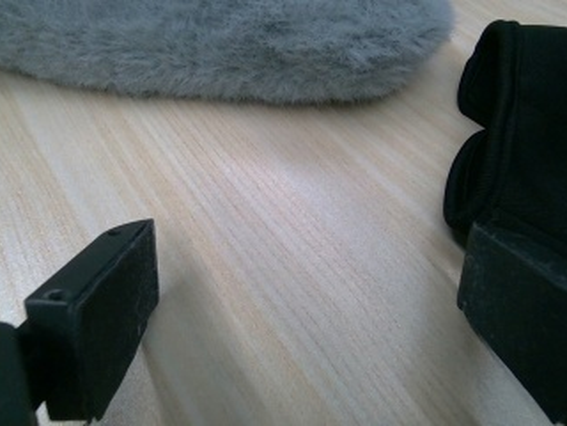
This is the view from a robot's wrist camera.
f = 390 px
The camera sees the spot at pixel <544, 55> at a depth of 11.3 cm.
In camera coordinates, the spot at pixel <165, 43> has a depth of 12.1 cm.
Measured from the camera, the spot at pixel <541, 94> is 10.9 cm away.
